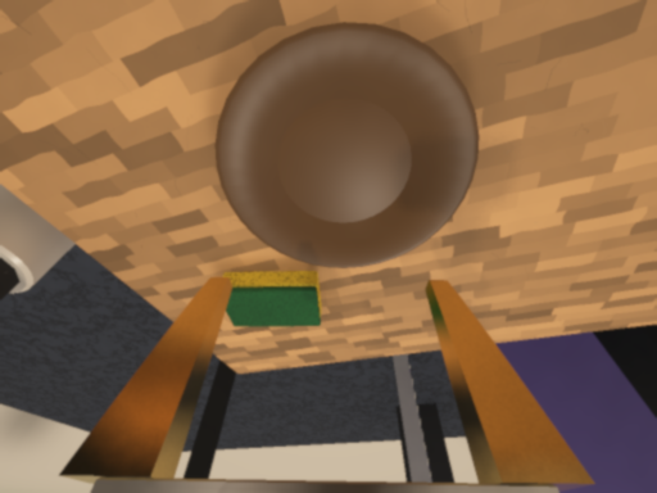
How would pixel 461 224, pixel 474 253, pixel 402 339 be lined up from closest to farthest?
pixel 461 224 < pixel 474 253 < pixel 402 339

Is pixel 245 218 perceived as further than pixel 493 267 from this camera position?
No

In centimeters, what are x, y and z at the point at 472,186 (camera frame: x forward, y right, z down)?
(19.2, 10.0, -4.1)

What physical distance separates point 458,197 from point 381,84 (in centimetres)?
8.3

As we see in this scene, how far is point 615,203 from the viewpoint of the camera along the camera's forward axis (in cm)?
19.9

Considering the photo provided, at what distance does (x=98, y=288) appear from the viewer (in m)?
1.622

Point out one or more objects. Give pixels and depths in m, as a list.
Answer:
- sponge [275, 298]: 0.244 m
- plate [347, 145]: 0.171 m

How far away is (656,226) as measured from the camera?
0.697 ft

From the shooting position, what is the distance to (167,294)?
0.285 m

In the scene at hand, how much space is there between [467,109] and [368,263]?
12.0 cm

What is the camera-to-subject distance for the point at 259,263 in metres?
0.250

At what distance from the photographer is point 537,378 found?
1143 millimetres

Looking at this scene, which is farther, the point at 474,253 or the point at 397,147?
the point at 474,253

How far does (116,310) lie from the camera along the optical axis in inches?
69.81

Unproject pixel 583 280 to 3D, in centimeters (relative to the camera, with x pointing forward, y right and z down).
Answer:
(25.6, 23.5, 3.1)

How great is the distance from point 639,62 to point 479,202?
0.099m

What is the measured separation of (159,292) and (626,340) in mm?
1820

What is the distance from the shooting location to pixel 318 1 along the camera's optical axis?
0.422ft
